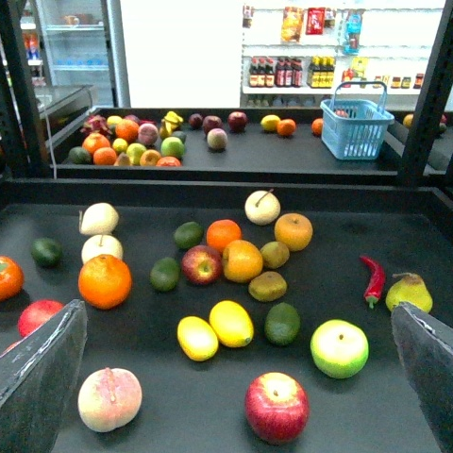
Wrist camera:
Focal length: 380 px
[INFO] L/R of the red apple w.r.t. gripper: right
[INFO] fingertip plane to the red apple: 22.1 cm
[INFO] the red apple height off gripper centerline, wrist view: down by 35.8 cm
